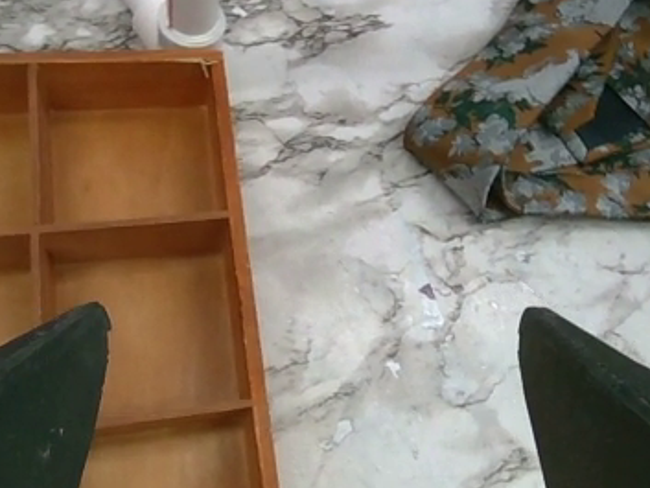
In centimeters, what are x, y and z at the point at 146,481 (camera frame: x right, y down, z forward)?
(-8.0, 10.6, 32.7)

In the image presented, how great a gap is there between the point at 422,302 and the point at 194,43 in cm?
17.6

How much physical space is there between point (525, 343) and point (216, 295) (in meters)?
0.235

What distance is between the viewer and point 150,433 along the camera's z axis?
332 mm

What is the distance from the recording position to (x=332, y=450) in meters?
0.349

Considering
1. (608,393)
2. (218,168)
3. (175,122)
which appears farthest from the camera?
(175,122)

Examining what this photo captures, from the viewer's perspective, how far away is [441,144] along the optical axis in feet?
1.258

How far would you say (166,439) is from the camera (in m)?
0.333

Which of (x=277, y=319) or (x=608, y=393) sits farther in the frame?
(x=277, y=319)

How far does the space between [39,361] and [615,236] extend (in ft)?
1.236

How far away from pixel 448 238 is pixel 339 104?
0.099 meters

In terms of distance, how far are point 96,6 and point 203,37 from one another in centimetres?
9.1

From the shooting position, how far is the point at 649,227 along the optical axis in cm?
43.0

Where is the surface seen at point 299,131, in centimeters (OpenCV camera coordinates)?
(-1.4, -6.3, 40.3)

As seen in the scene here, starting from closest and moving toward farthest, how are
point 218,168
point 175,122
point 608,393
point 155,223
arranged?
point 608,393, point 155,223, point 218,168, point 175,122

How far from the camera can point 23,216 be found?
0.352m

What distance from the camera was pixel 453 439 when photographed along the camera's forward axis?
1.188ft

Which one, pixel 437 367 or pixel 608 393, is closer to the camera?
pixel 608 393

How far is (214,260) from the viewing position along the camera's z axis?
0.364 meters

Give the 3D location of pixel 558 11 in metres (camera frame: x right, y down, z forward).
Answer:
(0.138, -0.137, 0.419)

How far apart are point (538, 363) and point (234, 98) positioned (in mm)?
301

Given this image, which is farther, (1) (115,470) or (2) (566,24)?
(2) (566,24)

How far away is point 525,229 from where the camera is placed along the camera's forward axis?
16.23 inches
